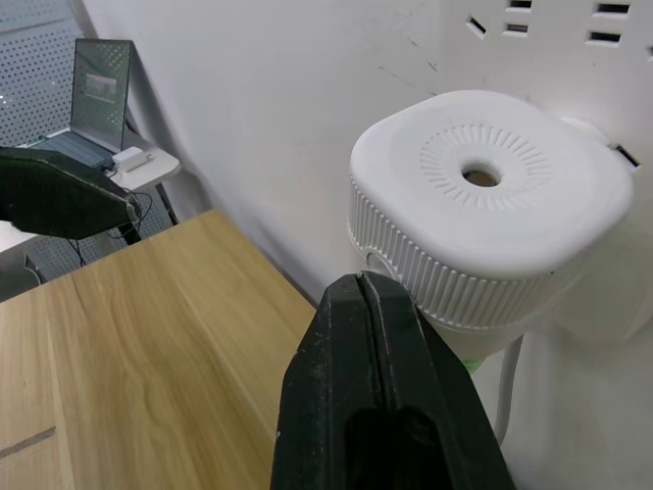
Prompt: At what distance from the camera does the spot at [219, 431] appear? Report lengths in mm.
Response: about 311 millimetres

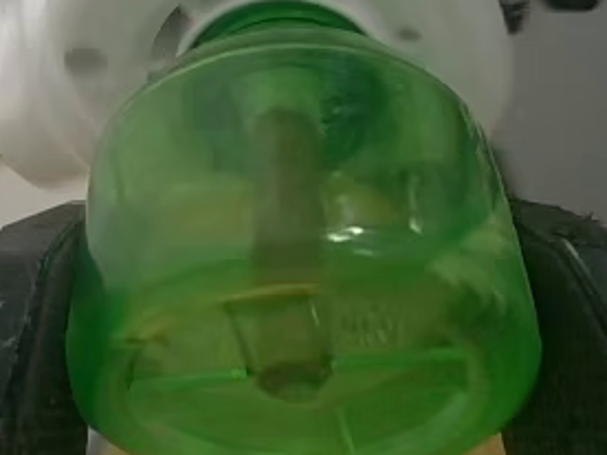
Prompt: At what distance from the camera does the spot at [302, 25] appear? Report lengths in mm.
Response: about 93 millimetres

